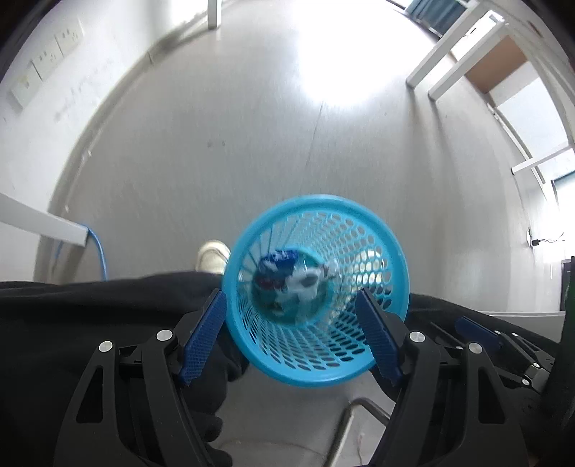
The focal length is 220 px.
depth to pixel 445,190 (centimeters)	70.3
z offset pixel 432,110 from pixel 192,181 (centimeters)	27.6
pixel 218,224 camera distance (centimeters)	51.8
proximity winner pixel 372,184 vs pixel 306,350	pixel 306,350
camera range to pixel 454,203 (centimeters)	70.3
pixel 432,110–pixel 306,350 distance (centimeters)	117.2
